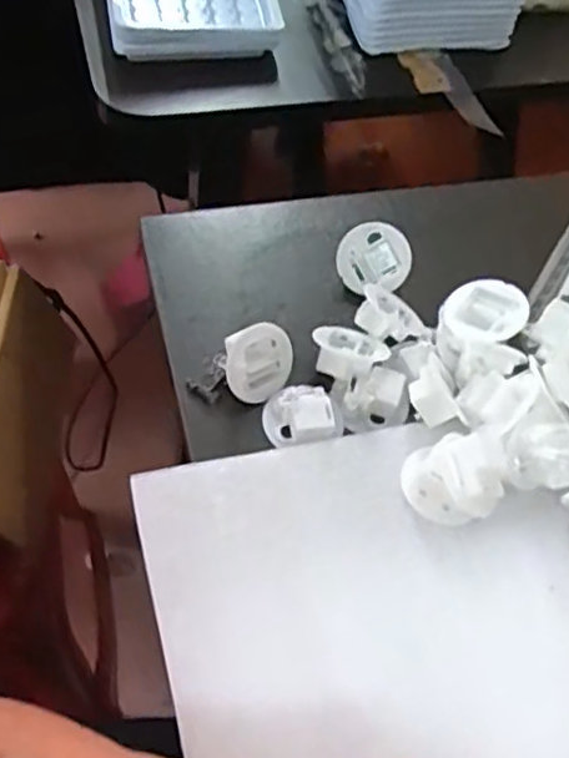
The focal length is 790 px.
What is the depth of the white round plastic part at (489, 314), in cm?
32.8
